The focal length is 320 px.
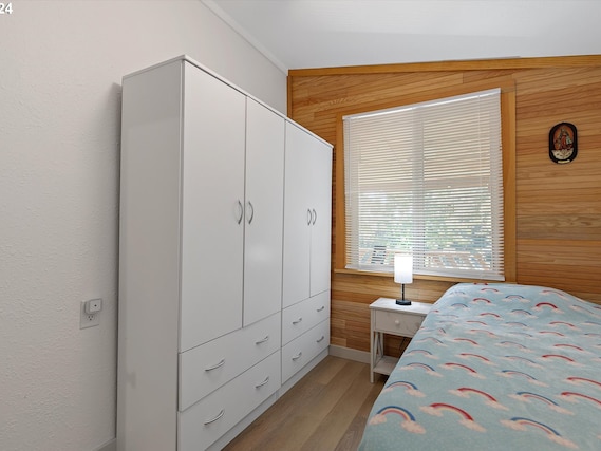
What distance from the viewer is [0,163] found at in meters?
1.27

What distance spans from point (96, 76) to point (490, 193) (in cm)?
263

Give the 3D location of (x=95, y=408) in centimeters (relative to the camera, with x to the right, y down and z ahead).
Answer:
(-101, 90, 156)

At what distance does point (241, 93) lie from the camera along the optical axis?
1.77 meters

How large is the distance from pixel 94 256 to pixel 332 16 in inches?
81.2

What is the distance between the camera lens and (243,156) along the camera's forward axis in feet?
5.90

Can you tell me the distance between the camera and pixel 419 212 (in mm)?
2643

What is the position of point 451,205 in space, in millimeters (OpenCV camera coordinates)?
(1209, -160, 2523)

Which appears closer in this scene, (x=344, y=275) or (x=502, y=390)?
(x=502, y=390)

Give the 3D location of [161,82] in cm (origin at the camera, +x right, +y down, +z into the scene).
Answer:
(-65, -67, 149)

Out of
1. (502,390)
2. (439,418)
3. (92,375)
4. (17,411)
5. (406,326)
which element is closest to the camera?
(439,418)

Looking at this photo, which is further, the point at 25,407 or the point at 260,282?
the point at 260,282

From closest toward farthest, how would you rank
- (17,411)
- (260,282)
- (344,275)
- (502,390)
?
(502,390), (17,411), (260,282), (344,275)

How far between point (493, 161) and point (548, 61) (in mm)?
753

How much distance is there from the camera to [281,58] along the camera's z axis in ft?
9.48

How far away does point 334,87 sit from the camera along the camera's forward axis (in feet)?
9.86

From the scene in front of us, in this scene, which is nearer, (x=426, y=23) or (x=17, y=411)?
(x=17, y=411)

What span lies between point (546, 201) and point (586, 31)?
1058 mm

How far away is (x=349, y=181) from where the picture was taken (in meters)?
2.95

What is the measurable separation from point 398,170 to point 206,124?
176cm

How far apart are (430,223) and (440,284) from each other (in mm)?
501

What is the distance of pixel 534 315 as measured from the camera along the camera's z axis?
1.81 meters

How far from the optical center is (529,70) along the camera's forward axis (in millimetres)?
2304
